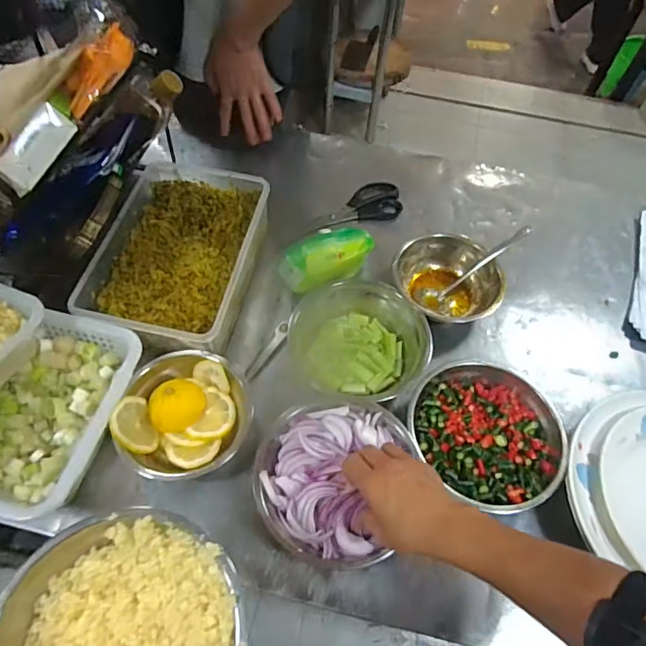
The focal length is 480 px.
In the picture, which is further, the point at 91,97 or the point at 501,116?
the point at 501,116

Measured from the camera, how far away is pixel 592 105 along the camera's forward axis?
2.354 meters

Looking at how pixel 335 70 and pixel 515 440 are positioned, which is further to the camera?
pixel 335 70

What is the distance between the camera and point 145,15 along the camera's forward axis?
77.1 centimetres

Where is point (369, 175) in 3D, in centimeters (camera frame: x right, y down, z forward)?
(8.4, -26.6, 86.5)

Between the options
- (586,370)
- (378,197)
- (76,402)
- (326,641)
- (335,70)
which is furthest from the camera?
(335,70)

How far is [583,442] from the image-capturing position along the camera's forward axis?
0.585m

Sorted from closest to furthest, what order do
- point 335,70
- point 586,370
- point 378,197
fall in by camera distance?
point 586,370, point 378,197, point 335,70

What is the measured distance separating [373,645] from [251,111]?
1.211 m

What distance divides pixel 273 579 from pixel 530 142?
1.902 metres

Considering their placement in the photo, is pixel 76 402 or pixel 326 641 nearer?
pixel 76 402

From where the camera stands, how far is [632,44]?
2.022m

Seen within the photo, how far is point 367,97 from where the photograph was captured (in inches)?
71.08

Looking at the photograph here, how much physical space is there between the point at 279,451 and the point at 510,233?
0.512m

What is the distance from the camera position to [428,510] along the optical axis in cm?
43.5

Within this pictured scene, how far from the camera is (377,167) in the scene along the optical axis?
2.893 feet

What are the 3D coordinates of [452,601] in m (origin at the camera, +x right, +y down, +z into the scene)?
(0.144, 0.310, 0.534)

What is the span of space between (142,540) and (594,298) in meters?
0.702

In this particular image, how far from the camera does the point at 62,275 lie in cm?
69.7

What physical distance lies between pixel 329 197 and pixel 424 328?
0.317m

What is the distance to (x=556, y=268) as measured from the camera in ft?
2.499

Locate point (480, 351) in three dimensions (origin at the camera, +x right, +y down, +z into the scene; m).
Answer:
(0.228, 0.041, 0.698)

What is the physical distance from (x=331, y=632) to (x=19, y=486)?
915 millimetres
